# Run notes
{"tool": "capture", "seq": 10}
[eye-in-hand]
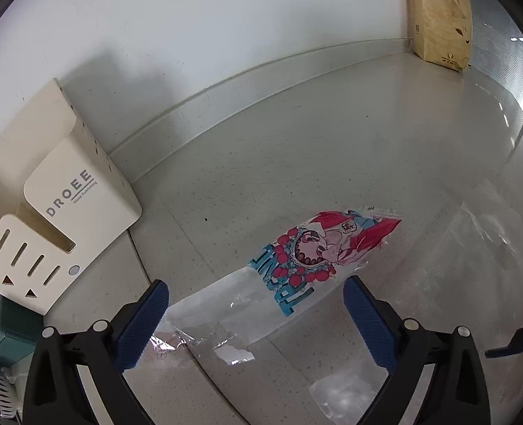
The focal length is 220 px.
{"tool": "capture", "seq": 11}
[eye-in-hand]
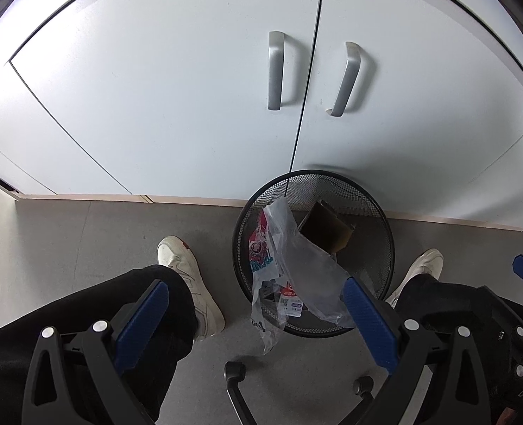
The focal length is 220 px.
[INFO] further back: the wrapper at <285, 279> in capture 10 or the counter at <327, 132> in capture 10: the counter
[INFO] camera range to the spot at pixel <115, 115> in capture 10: 190 millimetres
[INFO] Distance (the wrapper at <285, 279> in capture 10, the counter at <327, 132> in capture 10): 186 millimetres
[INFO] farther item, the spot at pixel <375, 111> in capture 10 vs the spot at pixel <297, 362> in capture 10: the spot at pixel <375, 111> in capture 10
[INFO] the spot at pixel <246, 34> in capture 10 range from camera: 224 millimetres
